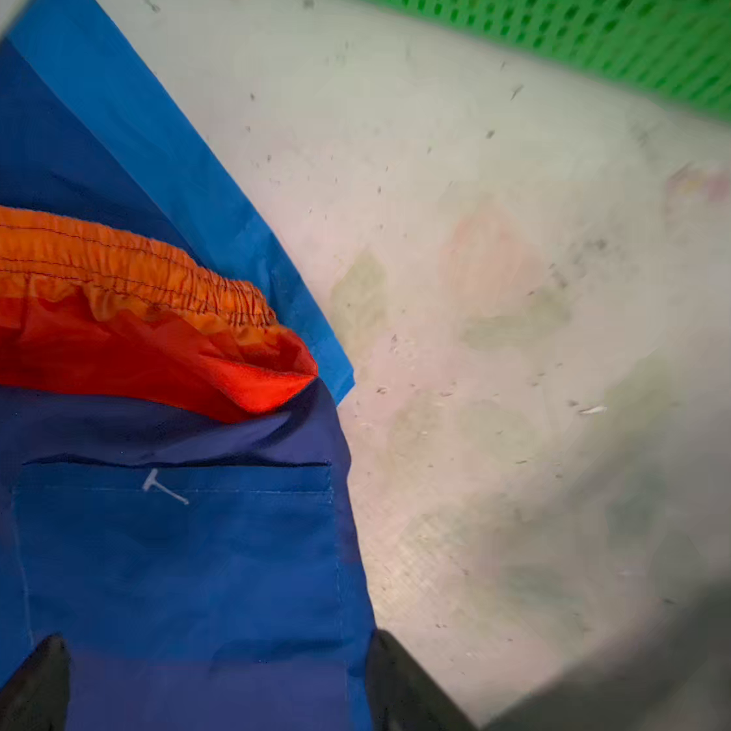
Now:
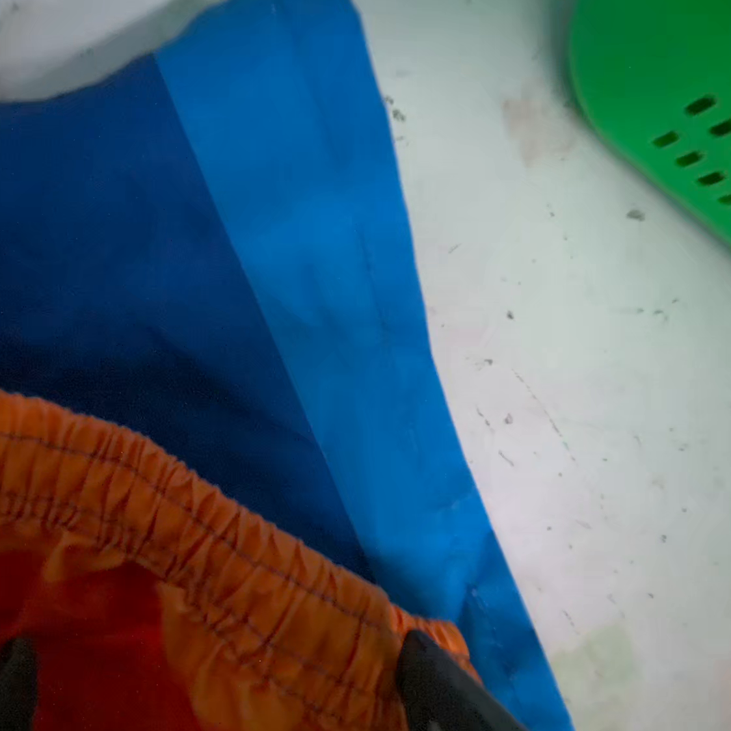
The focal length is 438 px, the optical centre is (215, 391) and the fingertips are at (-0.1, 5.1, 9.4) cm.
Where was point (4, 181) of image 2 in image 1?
out of view
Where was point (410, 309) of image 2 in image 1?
[181, 124]
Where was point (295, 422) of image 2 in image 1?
[148, 206]
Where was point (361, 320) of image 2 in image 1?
[160, 139]
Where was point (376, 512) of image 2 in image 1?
[207, 245]
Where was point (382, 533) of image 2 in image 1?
[214, 256]
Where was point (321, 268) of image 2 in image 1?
[129, 119]
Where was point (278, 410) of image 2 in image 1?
[137, 202]
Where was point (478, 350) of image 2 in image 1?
[240, 124]
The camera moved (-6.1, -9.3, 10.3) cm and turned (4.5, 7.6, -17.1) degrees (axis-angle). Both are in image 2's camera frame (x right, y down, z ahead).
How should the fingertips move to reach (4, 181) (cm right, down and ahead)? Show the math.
Same point in image 1: out of view, so can't triangulate
Depth ≈ 11.3 cm
Right of the camera ≈ -5.4 cm
Down from the camera ≈ -5.1 cm
From the fingertips = (right, down, depth) - fingertips = (-5.4, -5.1, 11.3) - (-0.1, 5.1, 9.4) = (-5.3, -10.2, 1.9) cm
Between the fingers? no
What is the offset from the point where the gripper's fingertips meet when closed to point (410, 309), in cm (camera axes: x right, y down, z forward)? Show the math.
Same point in image 1: (181, 124)
Lens distortion: small
Corrected for the turn = (181, 124) rotated by (-4.5, -7.6, 17.1) degrees = (198, 160)
Parallax in x = 198 - 410 = -212 px
Pixels from centre = 198 - 215 = -17 px
Depth = (focal length * move right - pixels from centre * move ahead) / parallax = (438 * (-6.1) - (-17) * 10.3) / (-212) = (-2671.8 - (-175.1)) / (-212) = -2496.7 / (-212) = 11.8 cm
Right of the camera = (x - centre x) * depth / focal length = (410 - 215) * 11.8 / 438 = 5.3 cm
Down from the camera = (y - centre y) * depth / focal length = (309 - 391) * 11.8 / 438 = -2.2 cm
From the fingertips = (right, down, depth) - fingertips = (5.3, -2.2, 11.8) - (-0.1, 5.1, 9.4) = (5.4, -7.3, 2.4) cm
Between the fingers? no
